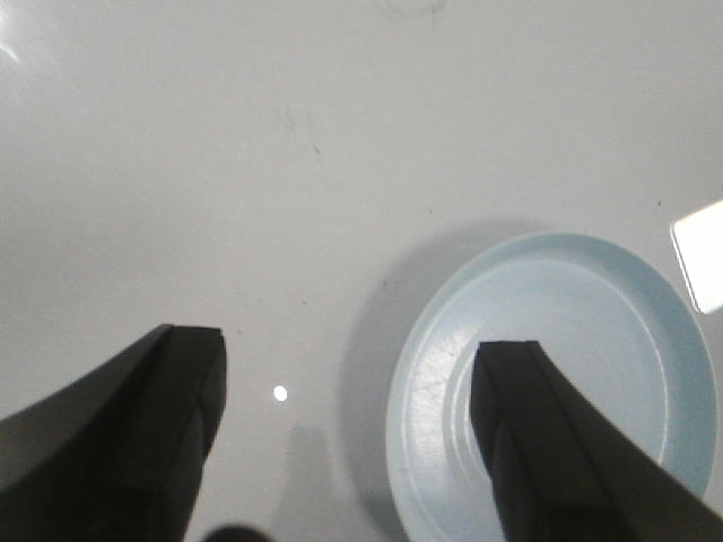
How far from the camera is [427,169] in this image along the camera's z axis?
272 mm

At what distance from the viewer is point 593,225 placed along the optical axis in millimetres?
299

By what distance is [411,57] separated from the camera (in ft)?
0.888

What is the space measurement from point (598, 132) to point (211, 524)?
271mm

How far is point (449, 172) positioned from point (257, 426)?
15.0 cm

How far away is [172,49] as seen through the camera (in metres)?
0.238

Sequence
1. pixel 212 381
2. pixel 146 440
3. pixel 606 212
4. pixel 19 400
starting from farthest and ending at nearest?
1. pixel 606 212
2. pixel 19 400
3. pixel 212 381
4. pixel 146 440

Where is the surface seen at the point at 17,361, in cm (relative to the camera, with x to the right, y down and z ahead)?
(-13.6, 4.6, 22.0)

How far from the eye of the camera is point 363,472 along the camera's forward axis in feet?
0.848

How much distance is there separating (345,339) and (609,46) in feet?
0.700

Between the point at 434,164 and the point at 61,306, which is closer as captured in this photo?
the point at 61,306

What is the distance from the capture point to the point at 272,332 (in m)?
0.249

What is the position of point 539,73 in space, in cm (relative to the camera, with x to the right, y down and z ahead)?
(9.2, -9.0, 29.1)

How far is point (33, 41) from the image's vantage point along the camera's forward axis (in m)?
0.223

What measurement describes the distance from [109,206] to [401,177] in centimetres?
13.0

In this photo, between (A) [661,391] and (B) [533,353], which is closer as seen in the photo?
(B) [533,353]

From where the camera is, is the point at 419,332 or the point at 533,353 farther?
the point at 419,332

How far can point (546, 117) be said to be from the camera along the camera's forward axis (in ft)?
0.958

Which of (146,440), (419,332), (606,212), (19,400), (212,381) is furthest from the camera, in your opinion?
(606,212)

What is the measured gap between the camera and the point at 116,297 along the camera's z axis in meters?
0.231

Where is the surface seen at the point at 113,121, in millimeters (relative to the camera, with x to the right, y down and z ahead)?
(-103, -52, 232)

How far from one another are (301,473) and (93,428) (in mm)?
190

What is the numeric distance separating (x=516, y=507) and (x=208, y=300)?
18.3 centimetres
